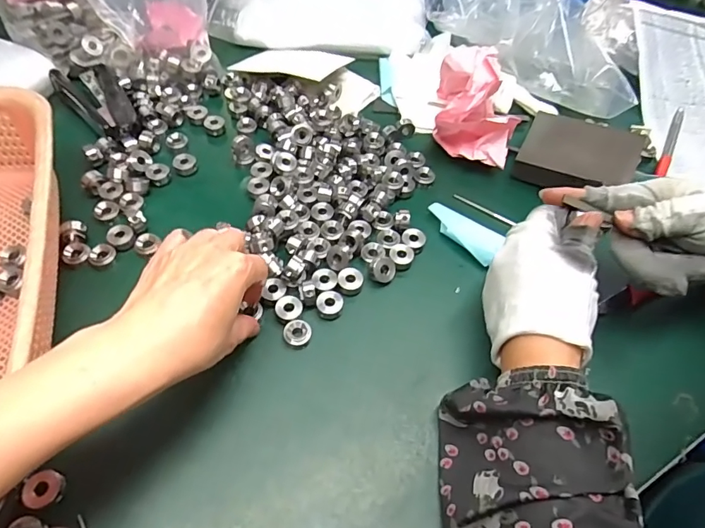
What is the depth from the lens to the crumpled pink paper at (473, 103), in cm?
43.5
